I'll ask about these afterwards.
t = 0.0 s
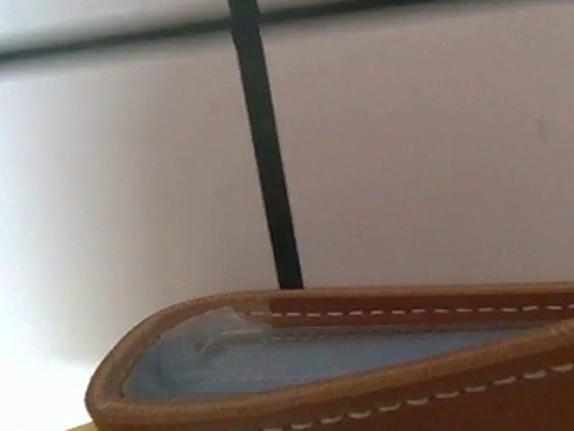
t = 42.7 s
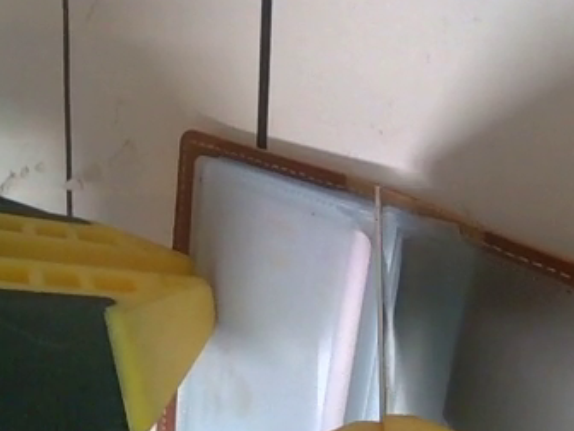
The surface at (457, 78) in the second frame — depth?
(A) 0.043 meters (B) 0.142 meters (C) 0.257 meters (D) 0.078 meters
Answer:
B
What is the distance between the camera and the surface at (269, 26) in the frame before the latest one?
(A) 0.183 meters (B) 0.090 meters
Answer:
B
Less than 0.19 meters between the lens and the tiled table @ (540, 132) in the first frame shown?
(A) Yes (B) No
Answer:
A
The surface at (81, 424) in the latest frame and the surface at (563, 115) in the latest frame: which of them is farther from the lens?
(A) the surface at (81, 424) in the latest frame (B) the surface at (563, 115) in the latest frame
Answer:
A
